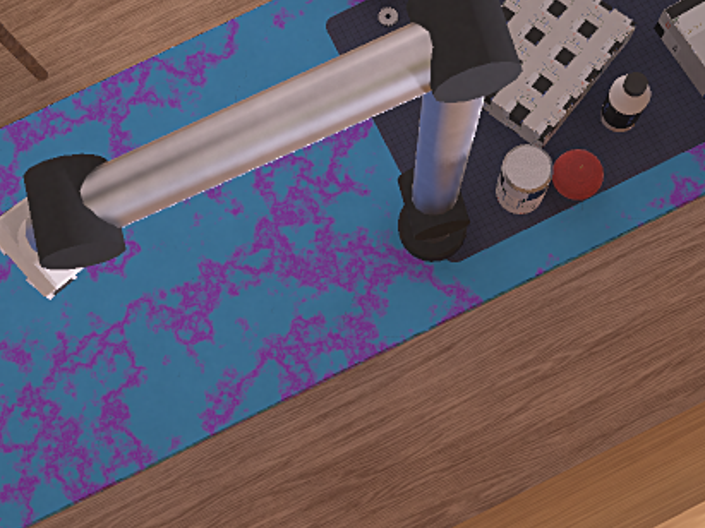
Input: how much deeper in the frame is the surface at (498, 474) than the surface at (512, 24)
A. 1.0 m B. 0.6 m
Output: B
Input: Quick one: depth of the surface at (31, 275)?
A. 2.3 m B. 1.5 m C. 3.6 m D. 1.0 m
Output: D
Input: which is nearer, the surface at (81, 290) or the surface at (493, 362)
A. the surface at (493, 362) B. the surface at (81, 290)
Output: B
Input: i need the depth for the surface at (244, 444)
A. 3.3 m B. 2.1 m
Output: B
